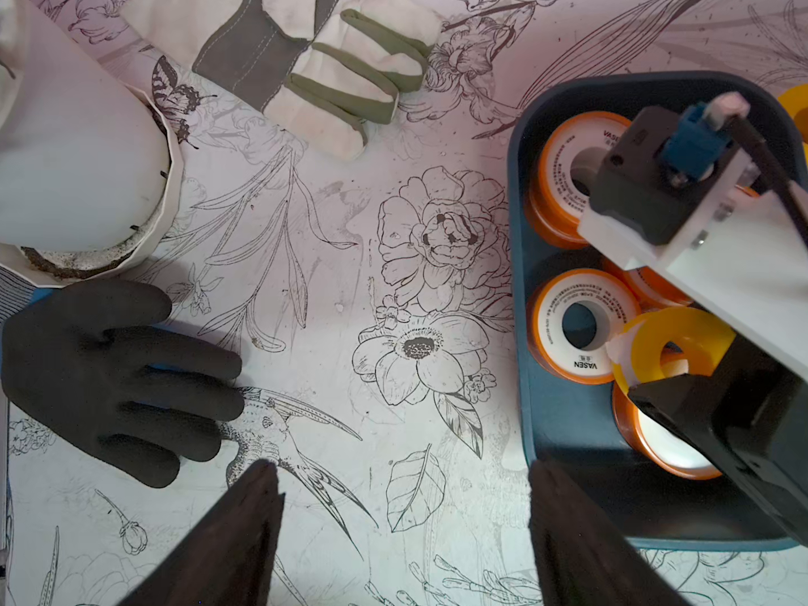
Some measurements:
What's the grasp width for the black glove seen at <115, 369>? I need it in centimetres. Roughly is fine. 12
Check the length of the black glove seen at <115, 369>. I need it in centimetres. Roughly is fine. 18
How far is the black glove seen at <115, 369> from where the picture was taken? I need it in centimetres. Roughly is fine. 27
